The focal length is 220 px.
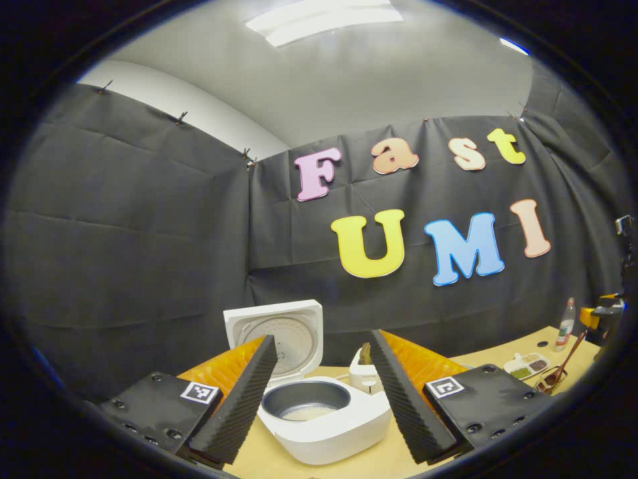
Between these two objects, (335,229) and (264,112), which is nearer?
(335,229)

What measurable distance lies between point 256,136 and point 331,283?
2602 millimetres

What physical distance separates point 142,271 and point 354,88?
2796mm

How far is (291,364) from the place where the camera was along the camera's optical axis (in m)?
0.509

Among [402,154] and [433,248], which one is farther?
[402,154]

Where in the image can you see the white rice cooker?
[325,416]

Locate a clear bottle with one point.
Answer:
(566,324)

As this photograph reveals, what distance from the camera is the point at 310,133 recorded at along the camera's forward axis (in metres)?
2.868

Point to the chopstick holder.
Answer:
(549,380)

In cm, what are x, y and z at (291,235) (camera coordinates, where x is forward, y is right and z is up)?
(117.5, -15.4, 2.7)

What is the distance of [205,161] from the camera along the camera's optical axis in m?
1.090

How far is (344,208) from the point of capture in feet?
3.572

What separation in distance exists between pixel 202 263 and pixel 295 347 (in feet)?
2.301

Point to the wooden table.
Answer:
(491, 359)

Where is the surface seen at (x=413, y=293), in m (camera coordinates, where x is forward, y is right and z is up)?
(0.827, 0.410, -0.265)

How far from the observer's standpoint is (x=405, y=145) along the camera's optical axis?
1.039 metres

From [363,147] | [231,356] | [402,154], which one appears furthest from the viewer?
[363,147]

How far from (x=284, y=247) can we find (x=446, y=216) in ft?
2.823

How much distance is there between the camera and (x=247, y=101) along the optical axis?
215.8 cm

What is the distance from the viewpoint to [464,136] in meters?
0.895

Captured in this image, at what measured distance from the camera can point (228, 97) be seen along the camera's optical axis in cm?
201.3

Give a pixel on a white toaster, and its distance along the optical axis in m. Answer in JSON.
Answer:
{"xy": [363, 376], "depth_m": 0.507}

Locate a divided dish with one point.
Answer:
(527,365)
